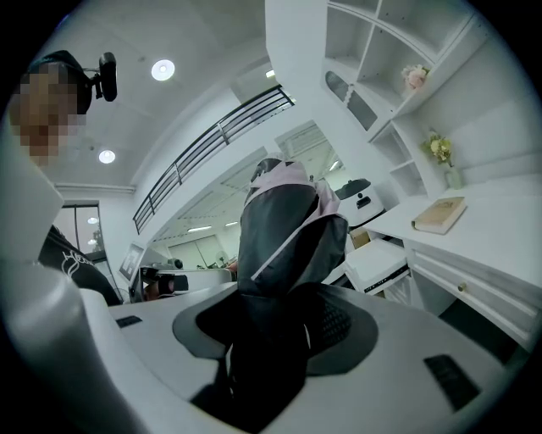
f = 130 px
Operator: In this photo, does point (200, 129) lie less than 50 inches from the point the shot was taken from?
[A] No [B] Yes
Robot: A
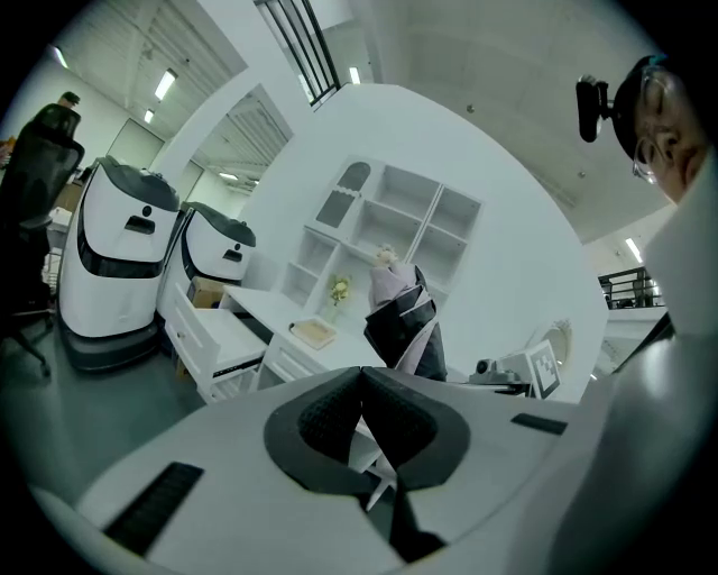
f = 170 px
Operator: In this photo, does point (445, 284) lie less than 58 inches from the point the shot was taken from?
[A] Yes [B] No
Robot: A
